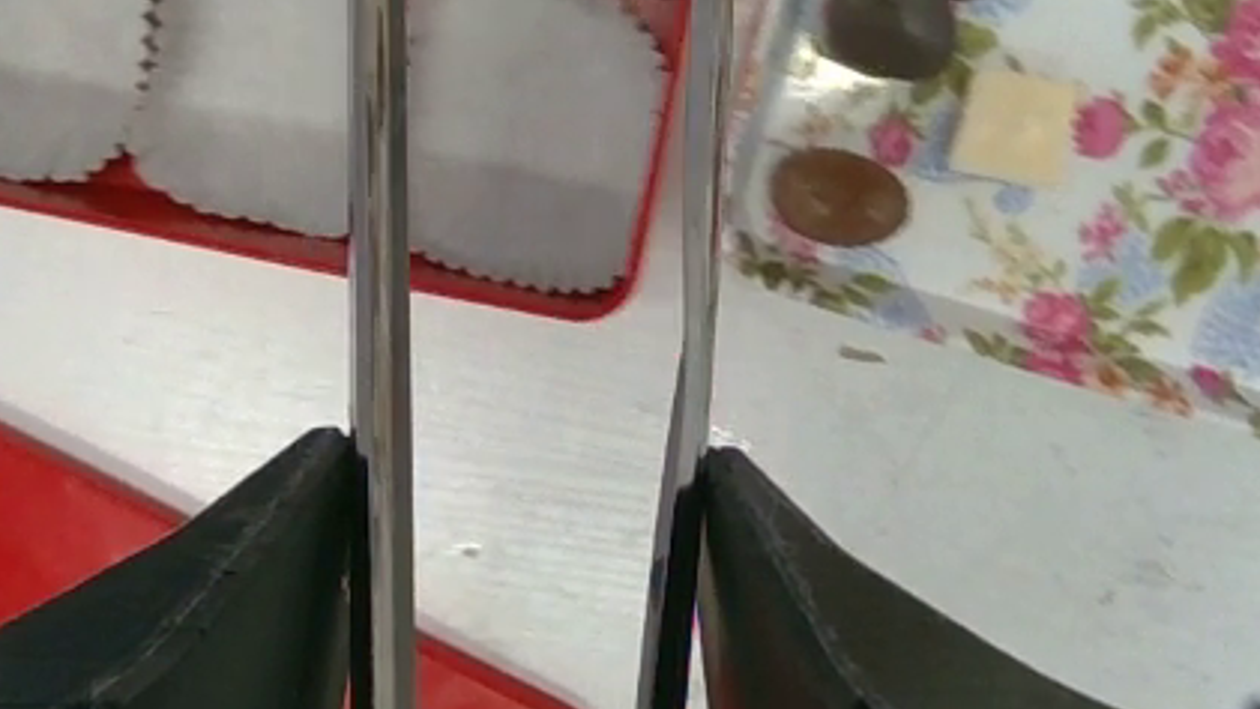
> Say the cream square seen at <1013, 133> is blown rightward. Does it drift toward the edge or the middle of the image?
The edge.
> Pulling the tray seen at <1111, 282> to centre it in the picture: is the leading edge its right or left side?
Left.
